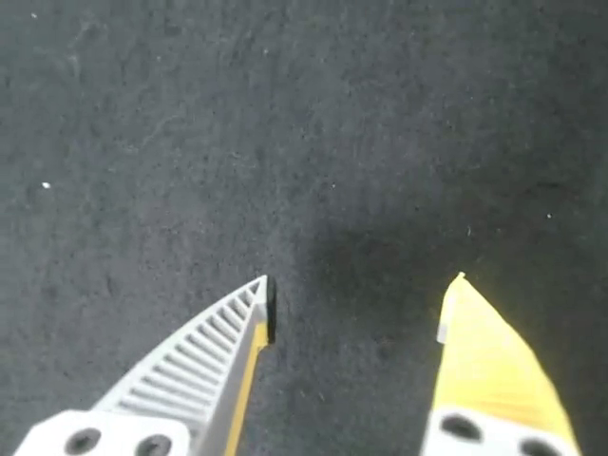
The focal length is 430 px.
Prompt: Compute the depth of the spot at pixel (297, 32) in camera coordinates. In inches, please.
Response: It's about 5.5 inches away.

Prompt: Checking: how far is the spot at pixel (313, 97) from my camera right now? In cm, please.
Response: The camera is 14.1 centimetres from the spot at pixel (313, 97).

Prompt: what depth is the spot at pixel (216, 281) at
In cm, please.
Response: Somewhere near 14.9 centimetres.

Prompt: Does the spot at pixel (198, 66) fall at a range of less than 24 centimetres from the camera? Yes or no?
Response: yes

